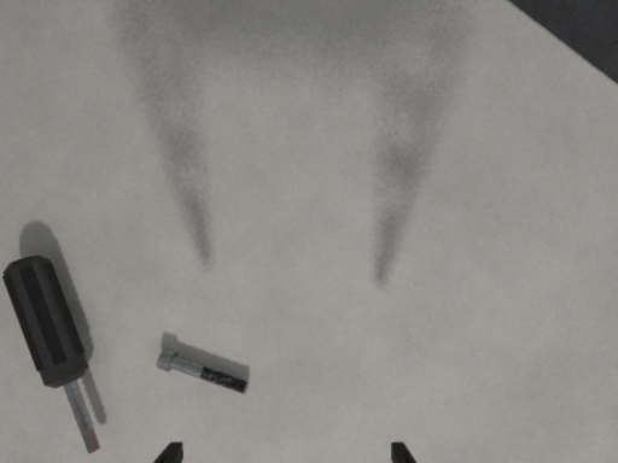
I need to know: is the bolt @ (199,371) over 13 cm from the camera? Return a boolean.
True
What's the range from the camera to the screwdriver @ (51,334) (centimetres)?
Roughly 17.8 cm.
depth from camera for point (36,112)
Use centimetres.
Roughly 19.6 cm.
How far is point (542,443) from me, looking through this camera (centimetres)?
Roughly 17.1 cm.
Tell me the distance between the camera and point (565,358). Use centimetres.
Roughly 16.9 cm.
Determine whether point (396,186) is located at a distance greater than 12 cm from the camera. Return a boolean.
True
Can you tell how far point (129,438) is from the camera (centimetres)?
Roughly 19.4 cm.
